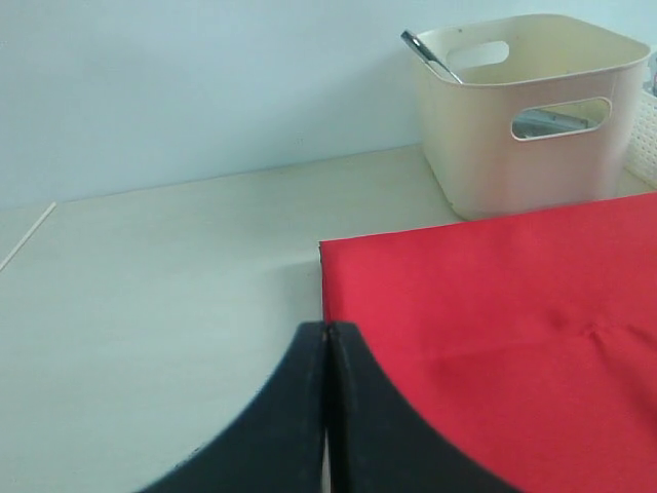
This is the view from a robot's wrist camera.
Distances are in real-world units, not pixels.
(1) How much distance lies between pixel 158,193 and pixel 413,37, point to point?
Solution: About 39 centimetres.
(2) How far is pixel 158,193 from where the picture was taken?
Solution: Close to 70 centimetres.
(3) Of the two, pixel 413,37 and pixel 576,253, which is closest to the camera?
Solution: Should be pixel 576,253.
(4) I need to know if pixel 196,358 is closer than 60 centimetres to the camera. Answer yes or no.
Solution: yes
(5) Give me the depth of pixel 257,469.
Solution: Somewhere near 6 centimetres.
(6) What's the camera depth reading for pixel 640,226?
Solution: Depth: 45 centimetres.
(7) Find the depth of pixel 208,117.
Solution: The depth is 68 centimetres.
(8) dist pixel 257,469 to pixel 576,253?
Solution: It's about 43 centimetres.
